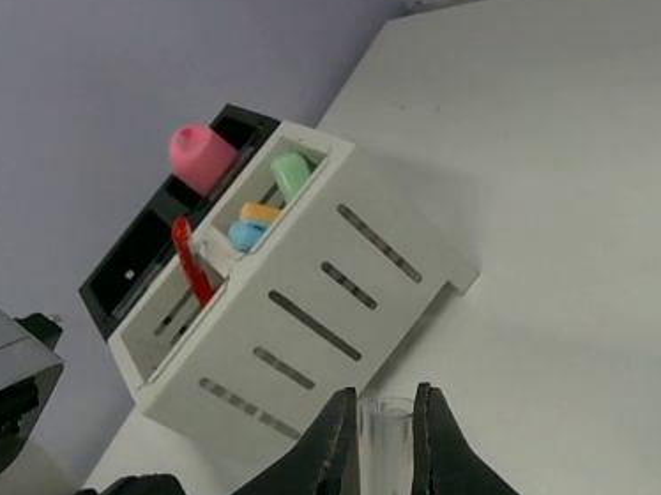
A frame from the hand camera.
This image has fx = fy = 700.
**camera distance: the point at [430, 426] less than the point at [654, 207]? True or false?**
True.

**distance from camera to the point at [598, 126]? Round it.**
18 inches from the camera.

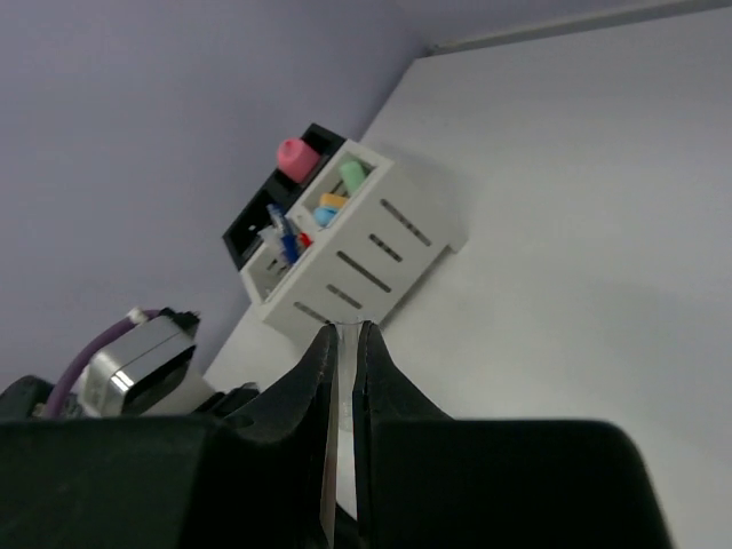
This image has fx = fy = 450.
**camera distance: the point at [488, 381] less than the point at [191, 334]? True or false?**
False.

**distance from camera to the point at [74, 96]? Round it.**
22 inches from the camera.

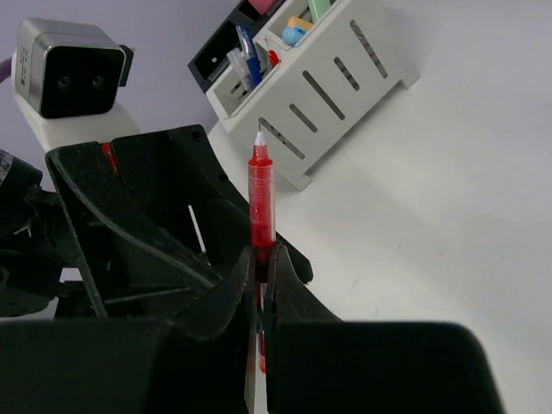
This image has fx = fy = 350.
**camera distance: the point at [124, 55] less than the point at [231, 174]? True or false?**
True.

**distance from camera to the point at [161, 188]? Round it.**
8 inches from the camera.

